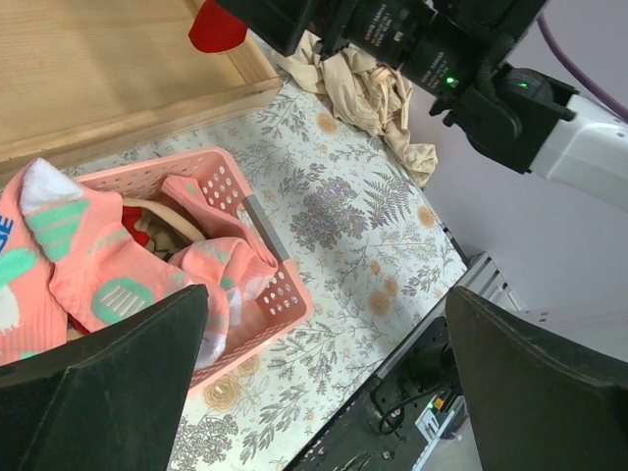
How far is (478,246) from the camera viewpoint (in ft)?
2.689

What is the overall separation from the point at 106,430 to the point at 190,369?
0.164 feet

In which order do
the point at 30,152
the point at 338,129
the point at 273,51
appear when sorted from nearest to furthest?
the point at 30,152 < the point at 273,51 < the point at 338,129

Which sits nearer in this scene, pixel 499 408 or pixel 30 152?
pixel 499 408

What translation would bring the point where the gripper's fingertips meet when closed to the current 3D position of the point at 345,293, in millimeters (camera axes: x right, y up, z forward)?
(40, -61, 437)

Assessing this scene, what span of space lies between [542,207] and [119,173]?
0.660 meters

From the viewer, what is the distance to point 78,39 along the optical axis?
50.7 centimetres

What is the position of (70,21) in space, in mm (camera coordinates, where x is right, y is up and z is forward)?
(-288, 253, 510)

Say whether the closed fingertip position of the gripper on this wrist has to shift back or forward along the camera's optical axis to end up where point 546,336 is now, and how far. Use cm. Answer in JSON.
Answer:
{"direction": "back", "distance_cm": 5.5}

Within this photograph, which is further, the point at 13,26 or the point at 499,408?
the point at 13,26

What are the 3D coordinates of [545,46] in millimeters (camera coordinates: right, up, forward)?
(346, 283, 612)

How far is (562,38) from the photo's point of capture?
596 mm

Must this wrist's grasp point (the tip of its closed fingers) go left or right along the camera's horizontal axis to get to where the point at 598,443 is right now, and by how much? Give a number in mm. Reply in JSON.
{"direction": "right", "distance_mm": 40}

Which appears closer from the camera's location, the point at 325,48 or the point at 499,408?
the point at 499,408

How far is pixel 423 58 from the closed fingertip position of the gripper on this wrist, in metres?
0.263

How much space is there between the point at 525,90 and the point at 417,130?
494mm

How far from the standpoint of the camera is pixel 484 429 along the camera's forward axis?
111 millimetres

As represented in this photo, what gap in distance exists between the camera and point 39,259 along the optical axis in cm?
34.7

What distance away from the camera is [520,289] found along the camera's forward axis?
31.46 inches

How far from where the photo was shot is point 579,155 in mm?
311

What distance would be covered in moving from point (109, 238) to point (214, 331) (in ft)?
0.440

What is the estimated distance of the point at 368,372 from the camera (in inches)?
21.91

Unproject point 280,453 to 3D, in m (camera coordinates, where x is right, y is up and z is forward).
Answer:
(-0.036, -0.237, 0.455)

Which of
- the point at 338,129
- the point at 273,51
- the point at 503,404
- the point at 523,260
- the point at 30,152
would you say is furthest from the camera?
the point at 523,260

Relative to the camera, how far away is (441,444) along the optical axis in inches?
22.58

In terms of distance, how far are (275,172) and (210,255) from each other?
8.68 inches

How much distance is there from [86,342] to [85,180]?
0.323 meters
